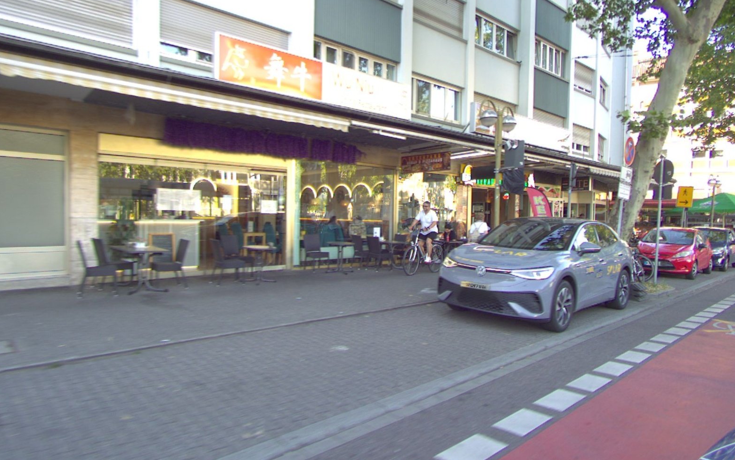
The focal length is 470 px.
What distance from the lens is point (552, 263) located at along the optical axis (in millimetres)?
6680

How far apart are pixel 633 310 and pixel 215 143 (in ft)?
28.2

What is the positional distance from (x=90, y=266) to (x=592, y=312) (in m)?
8.34

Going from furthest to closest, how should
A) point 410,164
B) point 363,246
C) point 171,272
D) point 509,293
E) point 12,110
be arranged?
point 410,164 → point 363,246 → point 171,272 → point 12,110 → point 509,293

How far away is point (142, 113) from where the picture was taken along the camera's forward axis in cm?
885

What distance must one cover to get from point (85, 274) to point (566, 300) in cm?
736

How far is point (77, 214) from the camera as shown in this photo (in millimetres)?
8153

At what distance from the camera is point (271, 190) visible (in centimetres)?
1810

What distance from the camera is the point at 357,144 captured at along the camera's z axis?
12746mm

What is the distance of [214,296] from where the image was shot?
25.2 feet

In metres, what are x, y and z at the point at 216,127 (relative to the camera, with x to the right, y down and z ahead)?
(-3.22, -2.09, 9.72)

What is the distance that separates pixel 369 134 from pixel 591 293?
6214 millimetres

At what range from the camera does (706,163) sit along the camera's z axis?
43738 millimetres

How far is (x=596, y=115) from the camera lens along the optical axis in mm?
23506

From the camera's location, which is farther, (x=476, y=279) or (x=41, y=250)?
(x=41, y=250)

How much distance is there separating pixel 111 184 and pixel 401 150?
906cm

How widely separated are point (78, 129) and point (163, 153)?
1533 mm

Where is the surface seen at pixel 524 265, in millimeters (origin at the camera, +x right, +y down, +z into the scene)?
(2144, 472, 6567)

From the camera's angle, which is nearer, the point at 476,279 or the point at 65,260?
the point at 476,279

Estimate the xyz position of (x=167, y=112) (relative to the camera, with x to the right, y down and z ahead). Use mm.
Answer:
(-3948, -2223, 9012)

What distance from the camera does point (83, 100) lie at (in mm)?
8129

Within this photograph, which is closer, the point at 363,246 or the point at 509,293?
the point at 509,293

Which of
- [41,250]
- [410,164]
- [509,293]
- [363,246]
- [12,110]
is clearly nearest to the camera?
[509,293]
